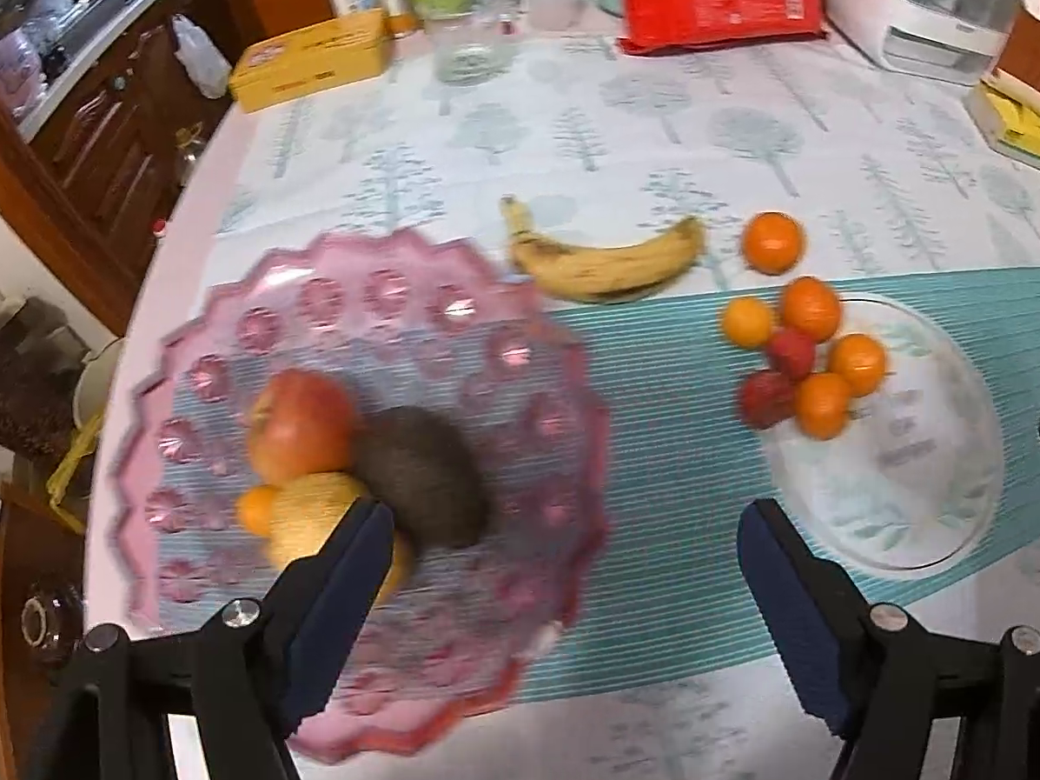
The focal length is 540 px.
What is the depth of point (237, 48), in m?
1.58
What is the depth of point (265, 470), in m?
0.24
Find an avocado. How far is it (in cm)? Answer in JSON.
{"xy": [424, 474], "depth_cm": 23.9}
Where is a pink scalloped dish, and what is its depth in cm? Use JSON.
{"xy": [354, 335], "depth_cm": 30.9}
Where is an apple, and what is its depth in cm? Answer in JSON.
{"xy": [302, 422], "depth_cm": 24.9}
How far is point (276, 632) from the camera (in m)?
0.07
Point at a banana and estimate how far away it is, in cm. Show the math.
Location: (606, 265)
Opposite edges: (507, 246), (694, 264)
Size in the image = √((694 - 507)² + (264 - 246)²) = 188 px
Actual size ≈ 12.4 cm
Depth = focal length × actual size / size in the image = 540 × 12.4 / 188 = 35.6 cm
